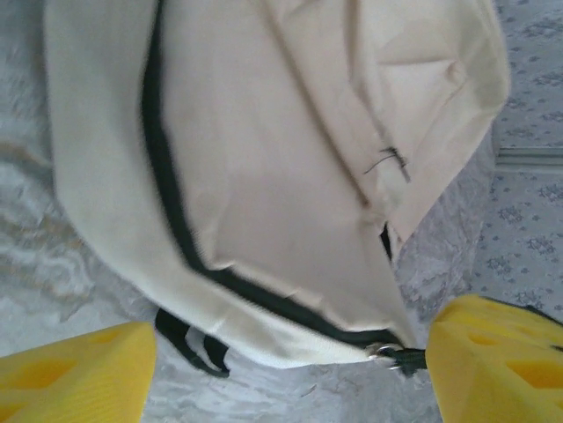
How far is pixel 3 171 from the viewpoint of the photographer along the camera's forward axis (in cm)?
15.3

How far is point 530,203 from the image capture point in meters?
0.736

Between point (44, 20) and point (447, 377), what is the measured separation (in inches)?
8.23

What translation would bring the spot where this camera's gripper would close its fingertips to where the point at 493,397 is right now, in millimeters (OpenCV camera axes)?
(38, 1, -28)

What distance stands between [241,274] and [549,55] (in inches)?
22.99

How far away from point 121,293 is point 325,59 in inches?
7.83

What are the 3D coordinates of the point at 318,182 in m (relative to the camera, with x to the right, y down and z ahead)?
(0.025, -0.022, 0.260)

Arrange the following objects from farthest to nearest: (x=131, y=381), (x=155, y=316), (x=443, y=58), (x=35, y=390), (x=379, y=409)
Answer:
(x=379, y=409)
(x=443, y=58)
(x=155, y=316)
(x=131, y=381)
(x=35, y=390)

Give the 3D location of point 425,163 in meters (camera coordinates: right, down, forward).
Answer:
(0.149, -0.052, 0.367)

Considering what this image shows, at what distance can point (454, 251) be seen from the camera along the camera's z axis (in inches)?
23.87

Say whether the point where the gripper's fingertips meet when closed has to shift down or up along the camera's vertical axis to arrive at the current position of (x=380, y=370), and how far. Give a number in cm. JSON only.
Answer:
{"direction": "down", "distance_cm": 17.5}

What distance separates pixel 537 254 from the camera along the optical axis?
0.699 m

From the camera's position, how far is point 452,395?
0.081m

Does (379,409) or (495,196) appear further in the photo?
(495,196)

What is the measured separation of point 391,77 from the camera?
0.292 m

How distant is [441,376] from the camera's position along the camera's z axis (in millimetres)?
86

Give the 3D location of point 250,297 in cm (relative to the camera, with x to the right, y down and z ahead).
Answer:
(-1.6, 3.9, 15.7)

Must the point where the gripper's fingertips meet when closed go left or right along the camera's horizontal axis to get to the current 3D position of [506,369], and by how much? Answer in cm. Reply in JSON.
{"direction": "right", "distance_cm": 4.2}

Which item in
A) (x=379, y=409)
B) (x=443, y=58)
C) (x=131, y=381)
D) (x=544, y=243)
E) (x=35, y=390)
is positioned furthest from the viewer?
(x=544, y=243)

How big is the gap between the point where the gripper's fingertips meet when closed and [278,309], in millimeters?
70

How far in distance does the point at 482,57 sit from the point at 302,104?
22.8 centimetres

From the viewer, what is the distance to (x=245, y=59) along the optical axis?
0.671 feet

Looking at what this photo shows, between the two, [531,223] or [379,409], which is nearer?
[379,409]

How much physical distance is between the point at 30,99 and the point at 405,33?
276 millimetres

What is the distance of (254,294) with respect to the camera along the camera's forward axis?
0.158 meters

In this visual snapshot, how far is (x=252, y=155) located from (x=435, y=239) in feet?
1.366

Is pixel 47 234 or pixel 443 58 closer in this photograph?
pixel 47 234
